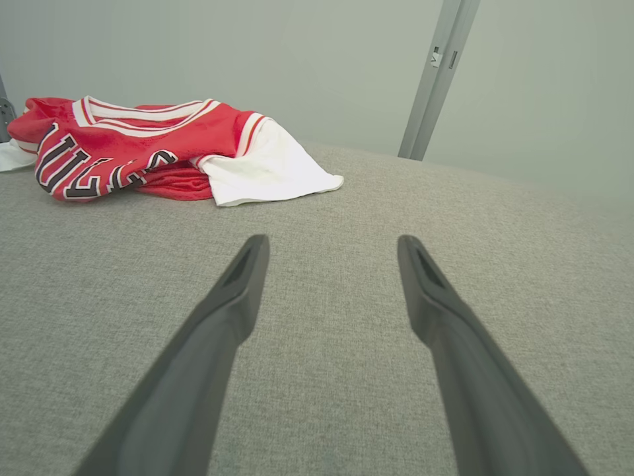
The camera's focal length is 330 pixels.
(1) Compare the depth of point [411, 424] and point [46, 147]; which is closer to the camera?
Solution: Point [411, 424]
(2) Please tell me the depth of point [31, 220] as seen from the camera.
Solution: 23.6 centimeters
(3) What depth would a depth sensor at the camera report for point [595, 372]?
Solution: 20.7 centimeters
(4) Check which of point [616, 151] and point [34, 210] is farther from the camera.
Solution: Point [616, 151]
